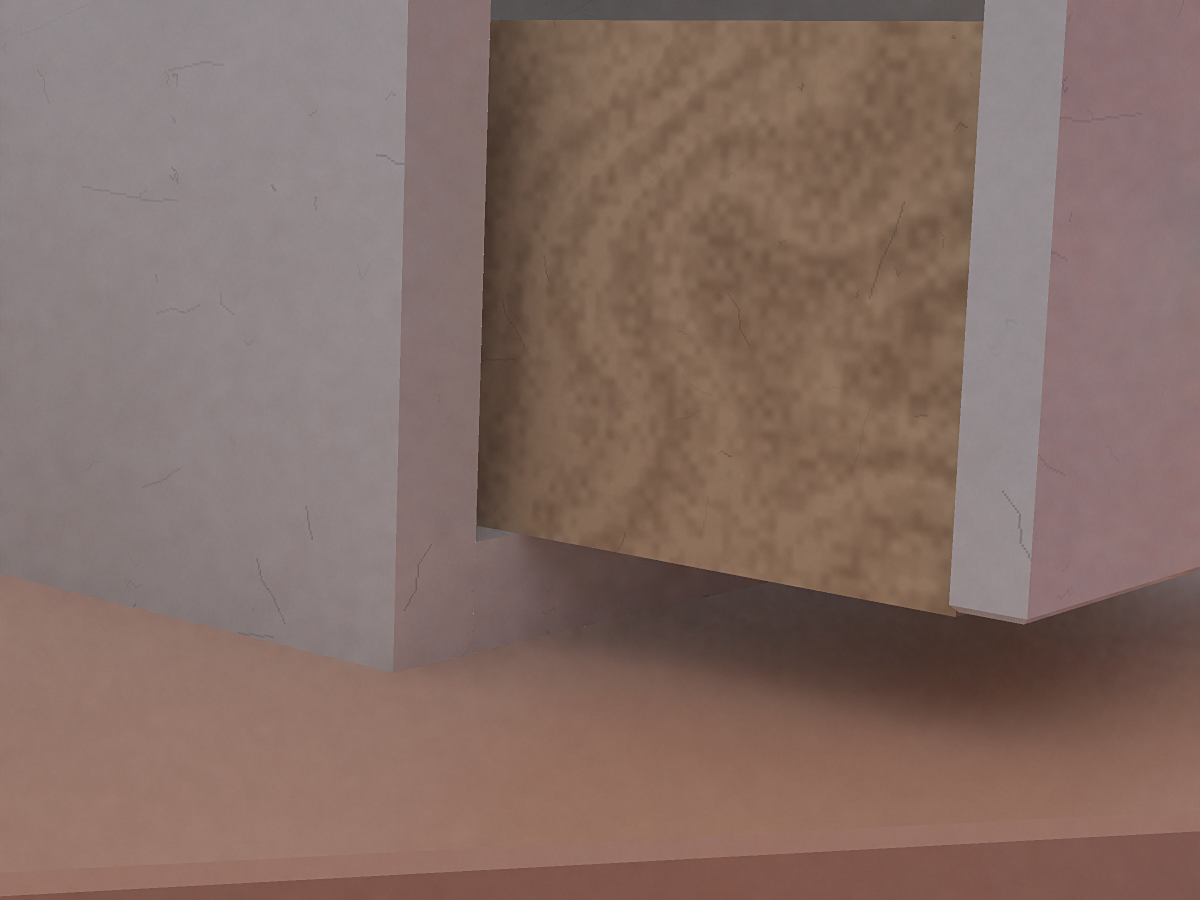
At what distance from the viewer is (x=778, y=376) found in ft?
1.070

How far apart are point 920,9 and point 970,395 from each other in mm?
256

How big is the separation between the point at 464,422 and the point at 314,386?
0.024 metres

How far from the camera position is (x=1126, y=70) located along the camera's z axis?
0.305 metres

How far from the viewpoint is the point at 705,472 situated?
33.6cm

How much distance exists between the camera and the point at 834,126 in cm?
31.6

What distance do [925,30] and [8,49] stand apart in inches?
6.55

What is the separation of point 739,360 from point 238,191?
0.085m

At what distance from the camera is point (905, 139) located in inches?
12.17

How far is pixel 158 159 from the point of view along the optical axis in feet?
1.195

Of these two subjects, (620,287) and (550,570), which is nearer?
(620,287)

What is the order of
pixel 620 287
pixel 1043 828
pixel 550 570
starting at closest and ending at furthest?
pixel 1043 828
pixel 620 287
pixel 550 570

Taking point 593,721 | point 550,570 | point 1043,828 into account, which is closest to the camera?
point 1043,828

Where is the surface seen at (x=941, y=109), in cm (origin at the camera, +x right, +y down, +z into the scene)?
(4.6, -4.6, 30.5)

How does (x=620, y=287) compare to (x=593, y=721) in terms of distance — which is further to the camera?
(x=620, y=287)

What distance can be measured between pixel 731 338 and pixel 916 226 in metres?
0.035

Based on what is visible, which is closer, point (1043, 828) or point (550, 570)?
point (1043, 828)

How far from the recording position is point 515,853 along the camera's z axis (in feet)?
0.861

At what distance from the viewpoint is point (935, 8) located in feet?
1.761

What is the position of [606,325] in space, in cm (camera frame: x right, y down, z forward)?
(0.1, -1.9, 34.6)

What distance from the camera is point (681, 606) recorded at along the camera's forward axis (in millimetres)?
394

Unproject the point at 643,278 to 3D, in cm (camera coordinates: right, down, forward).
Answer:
(0.7, -2.6, 34.0)

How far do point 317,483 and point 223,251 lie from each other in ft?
0.134
